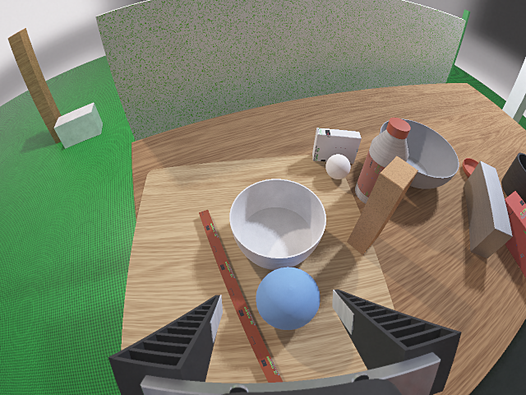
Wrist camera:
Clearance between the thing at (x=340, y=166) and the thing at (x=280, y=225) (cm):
8
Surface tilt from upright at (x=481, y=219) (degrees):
0
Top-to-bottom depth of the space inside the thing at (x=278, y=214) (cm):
5
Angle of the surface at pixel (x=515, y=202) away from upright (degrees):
90
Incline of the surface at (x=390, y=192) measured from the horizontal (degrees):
90
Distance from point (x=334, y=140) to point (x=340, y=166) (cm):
5
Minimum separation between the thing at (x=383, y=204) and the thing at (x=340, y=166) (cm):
8
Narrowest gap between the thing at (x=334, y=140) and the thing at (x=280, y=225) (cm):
11
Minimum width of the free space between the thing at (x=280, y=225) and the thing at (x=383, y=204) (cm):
4
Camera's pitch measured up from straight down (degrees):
39
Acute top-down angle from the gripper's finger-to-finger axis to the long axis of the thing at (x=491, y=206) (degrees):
63
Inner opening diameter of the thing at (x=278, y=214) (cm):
11
